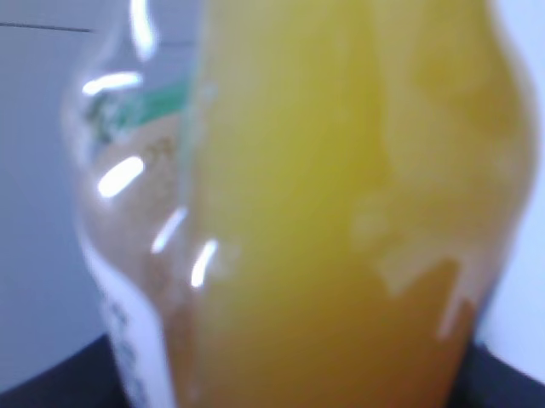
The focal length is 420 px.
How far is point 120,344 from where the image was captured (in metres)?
0.08

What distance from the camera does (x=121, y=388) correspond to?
67 mm

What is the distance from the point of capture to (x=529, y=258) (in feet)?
0.68

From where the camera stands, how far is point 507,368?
7.3 centimetres

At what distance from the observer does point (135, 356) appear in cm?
7.7

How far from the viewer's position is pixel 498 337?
23.0 centimetres

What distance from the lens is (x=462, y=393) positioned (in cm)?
6.4

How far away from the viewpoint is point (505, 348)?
0.736 ft
